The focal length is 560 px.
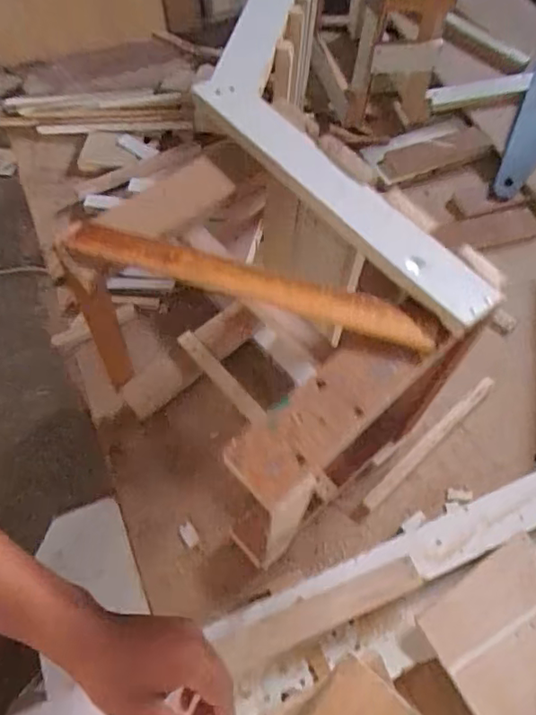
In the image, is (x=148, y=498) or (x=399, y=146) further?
(x=399, y=146)

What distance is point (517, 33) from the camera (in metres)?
1.167

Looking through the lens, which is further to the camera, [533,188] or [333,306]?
[533,188]

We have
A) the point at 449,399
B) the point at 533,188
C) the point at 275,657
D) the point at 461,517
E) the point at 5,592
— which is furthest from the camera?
the point at 533,188

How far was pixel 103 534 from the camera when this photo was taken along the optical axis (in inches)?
25.99

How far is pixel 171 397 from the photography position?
74.0cm

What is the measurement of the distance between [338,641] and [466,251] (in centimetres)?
41.3

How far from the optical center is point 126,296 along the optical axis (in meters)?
0.817

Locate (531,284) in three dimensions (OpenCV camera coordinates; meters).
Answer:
(0.388, -0.108, 0.827)

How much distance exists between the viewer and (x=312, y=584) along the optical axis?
59.7 cm

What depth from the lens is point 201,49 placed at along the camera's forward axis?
117.5cm

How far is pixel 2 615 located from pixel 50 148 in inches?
33.93

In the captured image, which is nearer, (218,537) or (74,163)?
(218,537)

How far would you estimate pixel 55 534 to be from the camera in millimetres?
655

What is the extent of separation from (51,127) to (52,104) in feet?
0.139

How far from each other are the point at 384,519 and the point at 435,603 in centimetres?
10.8

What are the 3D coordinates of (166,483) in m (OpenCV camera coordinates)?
(-0.127, 0.158, 0.702)

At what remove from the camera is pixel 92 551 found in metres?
0.650

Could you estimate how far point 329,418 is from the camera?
39.7 centimetres

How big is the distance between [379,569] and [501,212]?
0.624 metres

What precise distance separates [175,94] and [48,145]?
0.254 meters

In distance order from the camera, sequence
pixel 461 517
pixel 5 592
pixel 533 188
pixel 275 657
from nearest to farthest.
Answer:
pixel 5 592 → pixel 275 657 → pixel 461 517 → pixel 533 188

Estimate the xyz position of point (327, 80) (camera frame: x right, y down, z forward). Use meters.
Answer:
(0.110, -0.515, 1.030)
